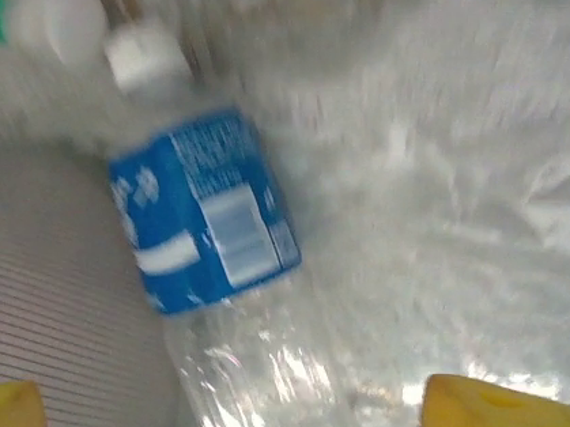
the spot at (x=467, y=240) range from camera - 8.4 inches
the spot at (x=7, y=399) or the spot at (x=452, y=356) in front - The spot at (x=7, y=399)
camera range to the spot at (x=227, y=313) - 10.2 inches
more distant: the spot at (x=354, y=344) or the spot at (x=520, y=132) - The spot at (x=354, y=344)
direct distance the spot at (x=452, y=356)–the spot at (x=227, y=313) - 4.0 inches
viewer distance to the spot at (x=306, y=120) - 9.1 inches
